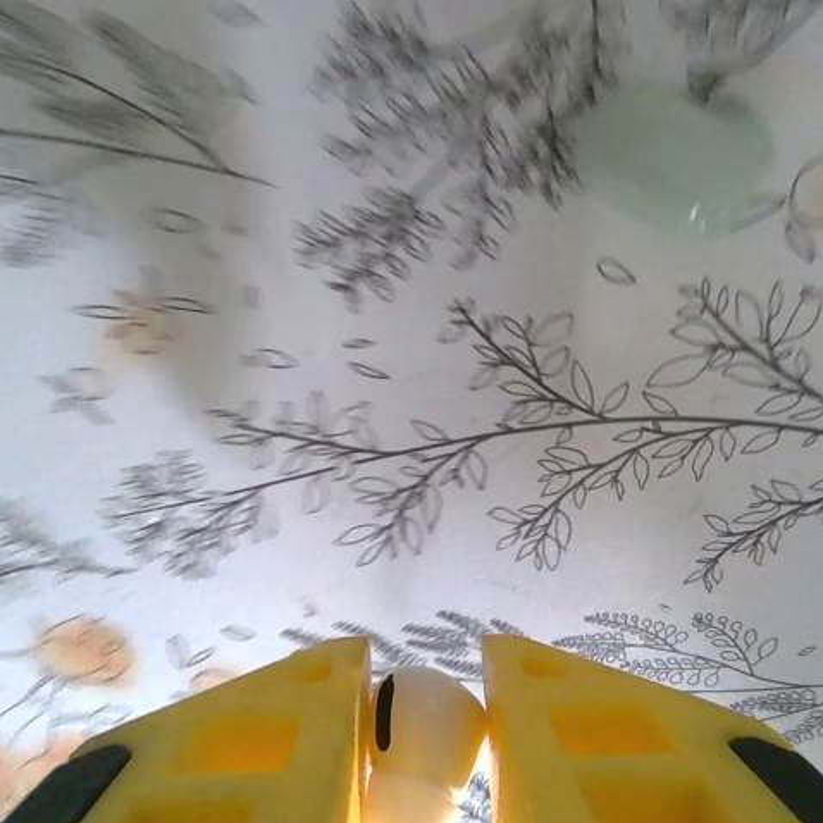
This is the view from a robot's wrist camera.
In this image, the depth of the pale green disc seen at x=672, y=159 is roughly 0.09 meters.
